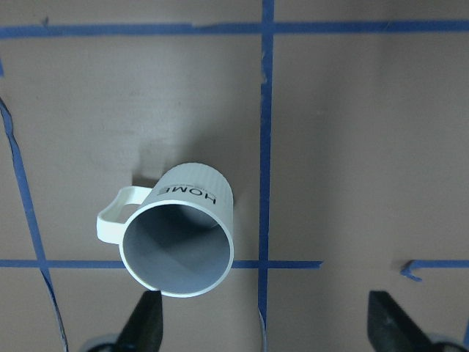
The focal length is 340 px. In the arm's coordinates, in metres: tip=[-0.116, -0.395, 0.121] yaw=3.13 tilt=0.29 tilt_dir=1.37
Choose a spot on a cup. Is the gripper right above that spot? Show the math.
Cup: pixel (165, 264)
Where the gripper would land: (259, 177)
Offset right in the image ≈ -0.073 m
Offset up in the image ≈ -0.047 m
Image right, in the arm's axes = (cos(yaw), sin(yaw)) = (cos(3.13), sin(3.13)) = (-1.000, 0.012)
Image up, in the arm's axes = (-sin(yaw), cos(yaw)) = (-0.012, -1.000)
Move = offset right · image right + offset up · image up = -0.073 · (-1.000, 0.012) + (-0.047) · (-0.012, -1.000) = (0.074, 0.046) m
Target = tip + move = (-0.116, -0.395) + (0.074, 0.046) = (-0.042, -0.349) m
Length of the move = √(0.074² + 0.046²) = 0.087 m
Lined up (within 0.02 m)? 0.087 ≥ 0.02, so no
